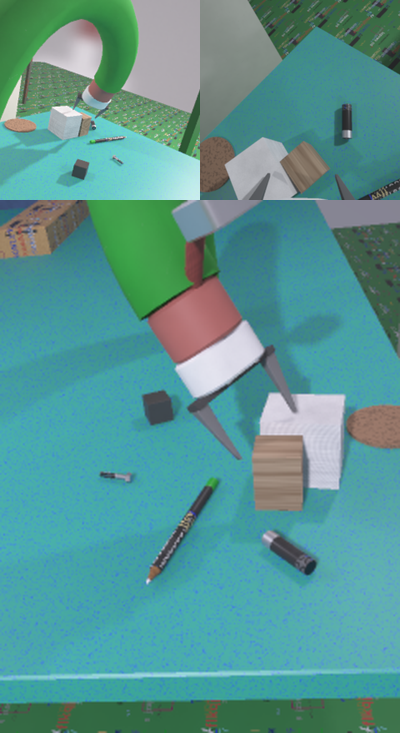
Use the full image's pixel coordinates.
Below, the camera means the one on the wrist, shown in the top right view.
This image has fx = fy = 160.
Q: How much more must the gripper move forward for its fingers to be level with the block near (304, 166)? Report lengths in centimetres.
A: Around 1.1 centimetres to go.
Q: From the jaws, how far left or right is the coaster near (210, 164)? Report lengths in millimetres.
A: Probably 153 millimetres left.
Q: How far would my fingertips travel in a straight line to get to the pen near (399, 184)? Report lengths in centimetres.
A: About 12.2 centimetres from the pen near (399, 184).
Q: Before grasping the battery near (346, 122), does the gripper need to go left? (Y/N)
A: N
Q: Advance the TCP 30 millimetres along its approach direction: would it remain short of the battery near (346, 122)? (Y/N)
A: Y
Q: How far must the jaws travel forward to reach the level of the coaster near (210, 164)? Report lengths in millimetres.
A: Approximately 89 millimetres.
